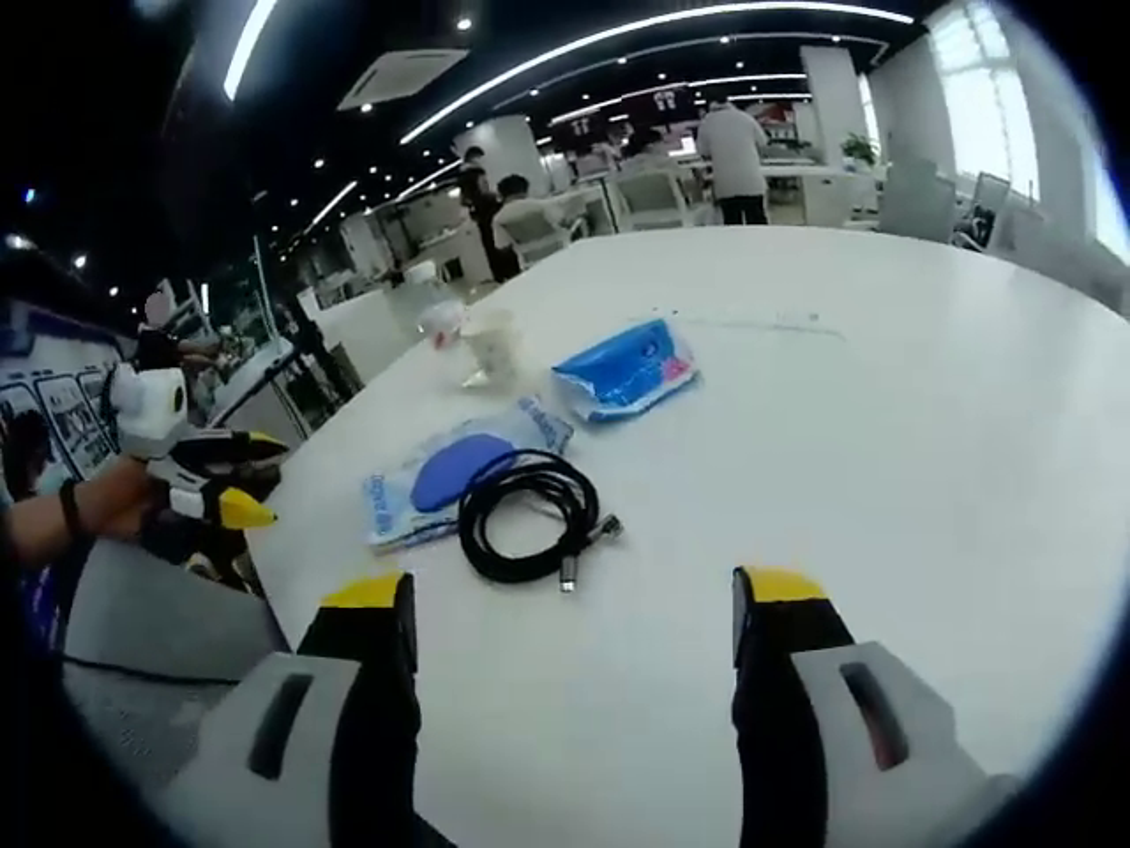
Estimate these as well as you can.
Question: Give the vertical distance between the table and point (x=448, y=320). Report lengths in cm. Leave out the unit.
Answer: 9.6

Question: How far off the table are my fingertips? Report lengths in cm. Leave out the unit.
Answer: 9.6

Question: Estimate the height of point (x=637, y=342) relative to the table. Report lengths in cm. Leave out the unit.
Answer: 3.9

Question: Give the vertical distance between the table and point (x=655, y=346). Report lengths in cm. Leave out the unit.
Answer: 2.7

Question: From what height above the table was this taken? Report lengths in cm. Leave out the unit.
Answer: 21.6

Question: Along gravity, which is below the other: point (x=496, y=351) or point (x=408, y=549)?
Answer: point (x=408, y=549)

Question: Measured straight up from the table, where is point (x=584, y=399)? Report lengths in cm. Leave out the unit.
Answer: 2.4

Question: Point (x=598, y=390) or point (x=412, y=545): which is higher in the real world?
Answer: point (x=598, y=390)

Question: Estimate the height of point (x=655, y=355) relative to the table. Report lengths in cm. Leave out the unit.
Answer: 2.0

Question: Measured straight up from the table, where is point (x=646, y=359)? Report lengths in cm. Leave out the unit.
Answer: 2.1

